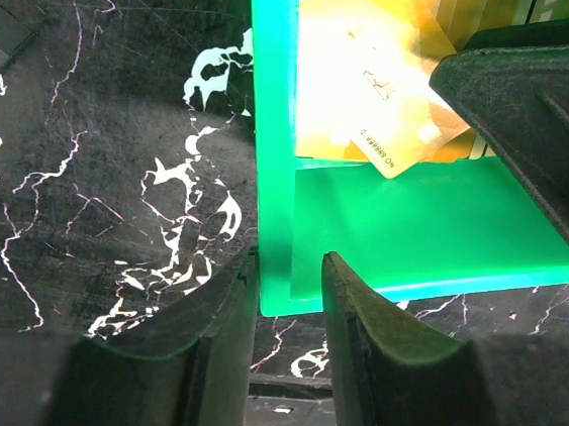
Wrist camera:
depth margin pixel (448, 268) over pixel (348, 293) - 6.2 centimeters
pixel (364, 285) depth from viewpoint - 10.8 centimeters
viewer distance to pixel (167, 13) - 16.2 centimeters
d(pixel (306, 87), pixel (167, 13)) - 5.9 centimeters
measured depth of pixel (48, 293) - 24.3 centimeters
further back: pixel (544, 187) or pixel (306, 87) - pixel (306, 87)
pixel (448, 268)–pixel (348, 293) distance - 7.8 centimeters
